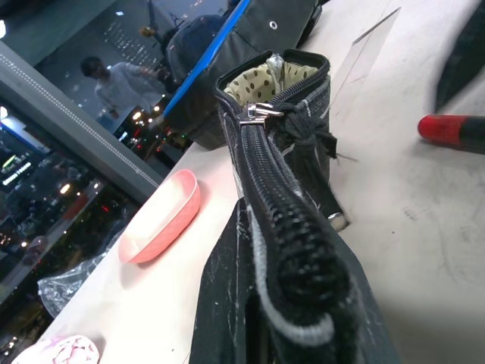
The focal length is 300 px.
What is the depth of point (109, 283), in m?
0.460
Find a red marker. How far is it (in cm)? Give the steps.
Position in the image: (457, 130)
Endpoints: (450, 144), (453, 116)
Size in the image = √((453 − 450)² + (144 − 116)²) = 28 px
Physical size ≈ 1.7 cm
Depth = focal length × physical size / size in the image = 300 × 1.7 / 28 = 18.2 cm
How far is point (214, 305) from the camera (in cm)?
6.4
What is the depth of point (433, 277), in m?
0.139
